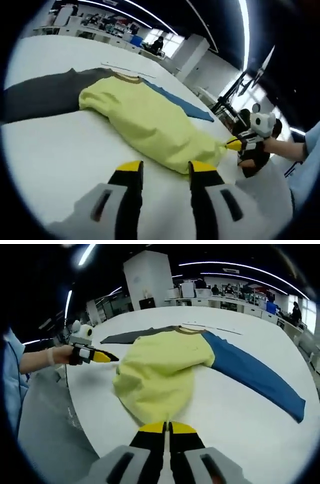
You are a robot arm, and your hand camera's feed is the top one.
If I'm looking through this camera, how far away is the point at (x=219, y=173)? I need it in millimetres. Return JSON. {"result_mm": 223}
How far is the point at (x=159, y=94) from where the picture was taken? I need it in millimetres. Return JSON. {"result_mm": 366}
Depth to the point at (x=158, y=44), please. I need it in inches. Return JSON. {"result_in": 134.5}
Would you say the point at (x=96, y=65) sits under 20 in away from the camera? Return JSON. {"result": true}
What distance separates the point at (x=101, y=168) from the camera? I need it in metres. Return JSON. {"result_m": 0.097}
